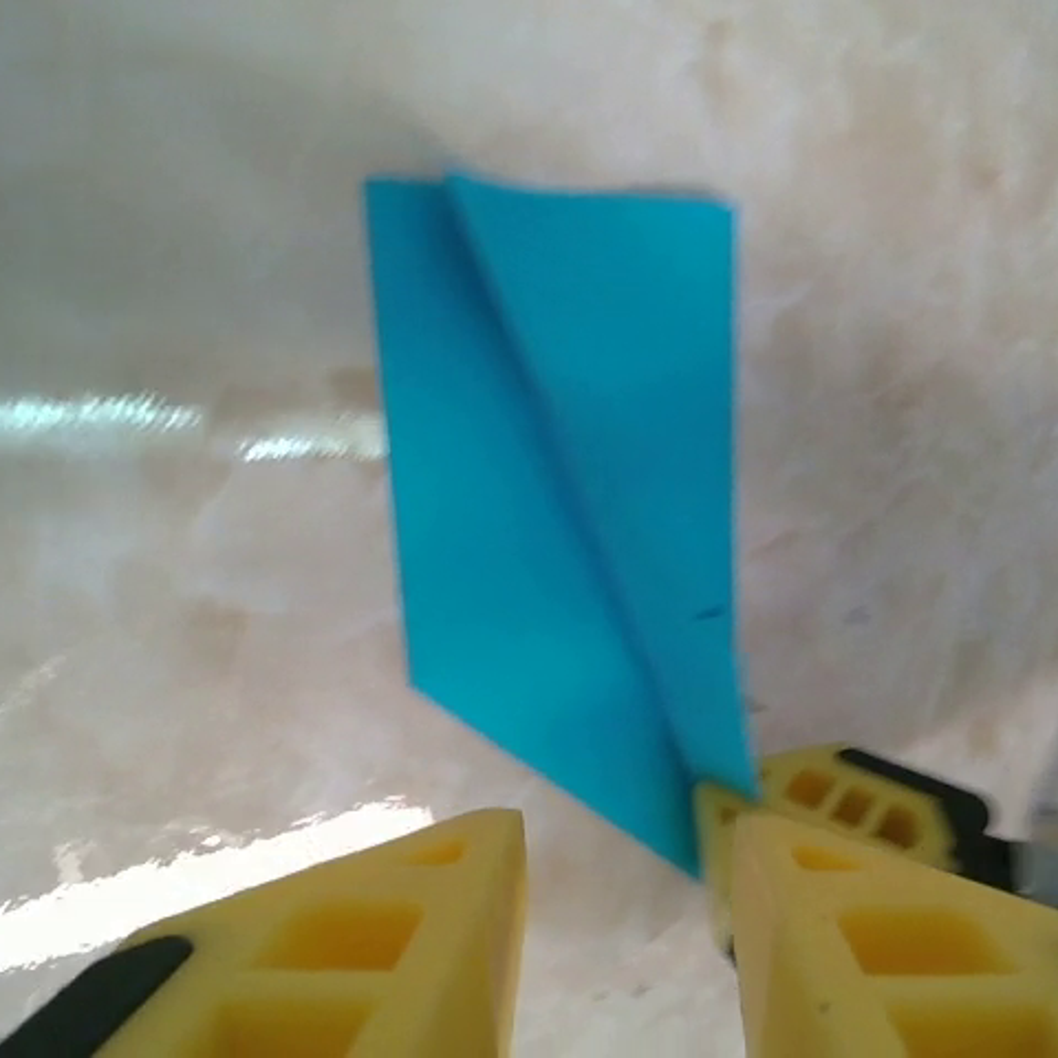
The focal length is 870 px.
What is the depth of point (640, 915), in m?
0.230
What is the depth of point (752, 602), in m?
0.241
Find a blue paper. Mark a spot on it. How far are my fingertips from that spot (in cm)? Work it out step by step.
Where the fingertips would meet: at (632, 853), depth ≈ 9.4 cm
Blue paper: at (558, 325), depth ≈ 18.1 cm
Ahead = object depth - fingertip depth = 18.1 - 9.4 = 8.7 cm
Right of the fingertips ≈ -1.5 cm
Down from the fingertips ≈ -7.8 cm
Distance = √(ahead² + right² + down²) = √(8.7² + (-1.5)² + (-7.8)²) = 11.8 cm
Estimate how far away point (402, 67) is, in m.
0.151
